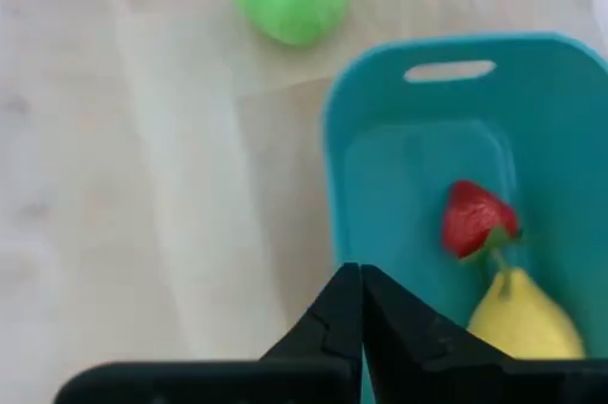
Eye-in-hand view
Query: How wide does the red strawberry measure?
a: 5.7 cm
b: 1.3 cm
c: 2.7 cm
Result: c
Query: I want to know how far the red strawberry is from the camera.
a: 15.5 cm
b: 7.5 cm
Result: a
